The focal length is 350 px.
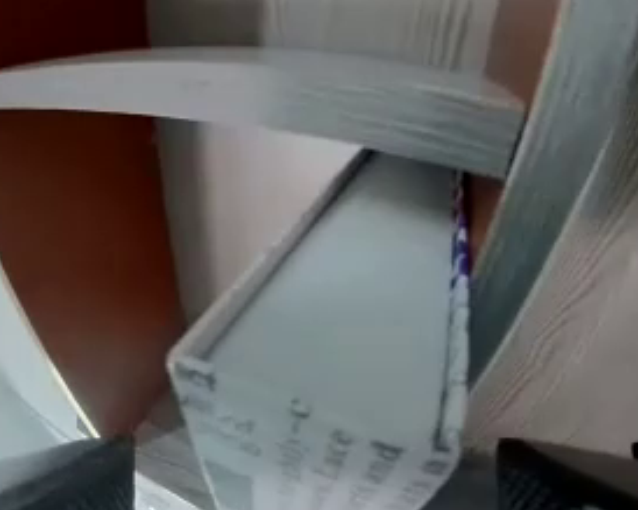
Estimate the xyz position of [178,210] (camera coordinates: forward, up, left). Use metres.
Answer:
(0.270, 0.037, 0.113)

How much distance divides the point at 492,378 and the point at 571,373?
56 mm

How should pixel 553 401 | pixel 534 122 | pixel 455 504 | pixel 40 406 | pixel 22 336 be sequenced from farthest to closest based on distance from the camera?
pixel 40 406 > pixel 22 336 > pixel 455 504 > pixel 553 401 > pixel 534 122

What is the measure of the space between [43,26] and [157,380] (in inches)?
12.28

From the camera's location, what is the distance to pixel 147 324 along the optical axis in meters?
0.29

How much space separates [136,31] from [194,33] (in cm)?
4.1

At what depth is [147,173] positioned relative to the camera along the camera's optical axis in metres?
0.24

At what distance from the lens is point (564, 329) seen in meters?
0.20

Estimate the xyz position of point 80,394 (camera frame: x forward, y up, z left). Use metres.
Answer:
(0.224, -0.105, 0.182)

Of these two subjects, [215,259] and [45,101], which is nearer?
[45,101]

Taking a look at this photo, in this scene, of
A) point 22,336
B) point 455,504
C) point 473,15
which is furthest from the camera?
point 22,336

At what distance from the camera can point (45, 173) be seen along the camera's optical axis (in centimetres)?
16.4

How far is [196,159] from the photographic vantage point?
0.24m

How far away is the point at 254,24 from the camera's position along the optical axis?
179 mm

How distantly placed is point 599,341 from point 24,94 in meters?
0.31

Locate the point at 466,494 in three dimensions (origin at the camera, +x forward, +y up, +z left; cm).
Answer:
(27.8, -22.5, -14.3)

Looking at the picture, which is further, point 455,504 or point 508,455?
point 455,504

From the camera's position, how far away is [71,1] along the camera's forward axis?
142 millimetres

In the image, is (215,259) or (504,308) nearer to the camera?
(504,308)

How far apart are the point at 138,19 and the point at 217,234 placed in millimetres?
161

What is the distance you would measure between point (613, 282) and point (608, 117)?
0.19m

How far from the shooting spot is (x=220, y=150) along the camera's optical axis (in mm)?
229

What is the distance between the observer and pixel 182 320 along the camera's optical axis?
1.120 ft
